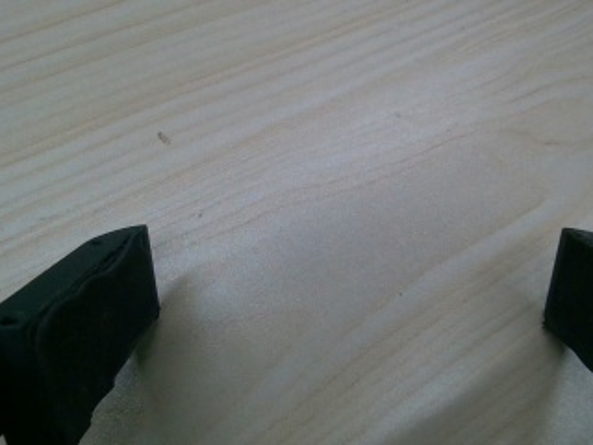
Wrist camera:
1. How far does the camera sit from the spot at pixel (193, 49) in centimetres? Digits only.
13.7
2. How far away does the spot at pixel (451, 342) sit from the point where this was shot in centimetres? Digits only.
9.1
3. So how far is the spot at pixel (88, 17) from the spot at pixel (262, 254) in centimetres? Digits only.
11.4
4. depth from camera for the spot at pixel (262, 254)
Measure in centimetres. Digits only.
10.3
5. how far away is the spot at pixel (34, 392) from the spot at pixel (403, 99)
Measure in centimetres. Digits only.
11.5
6. If I drew a straight line from the spot at pixel (484, 167) to the spot at pixel (451, 342), how long would it be in centimetres? Digits only.
5.1
7. Range to the spot at pixel (88, 17) in centimetres? Digits only.
14.7
